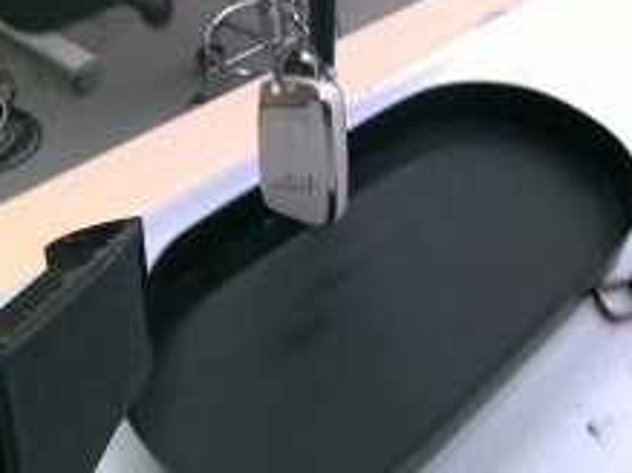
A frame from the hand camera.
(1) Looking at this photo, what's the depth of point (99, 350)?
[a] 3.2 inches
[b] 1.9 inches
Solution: [a]
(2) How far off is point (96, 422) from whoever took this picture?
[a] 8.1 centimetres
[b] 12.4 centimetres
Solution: [a]
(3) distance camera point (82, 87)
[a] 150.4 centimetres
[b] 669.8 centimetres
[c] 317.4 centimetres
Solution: [a]
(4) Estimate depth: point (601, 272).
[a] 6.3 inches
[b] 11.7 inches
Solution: [b]
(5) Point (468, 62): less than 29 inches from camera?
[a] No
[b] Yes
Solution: [b]
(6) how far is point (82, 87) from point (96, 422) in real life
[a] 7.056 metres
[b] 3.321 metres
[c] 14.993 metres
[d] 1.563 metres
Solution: [d]
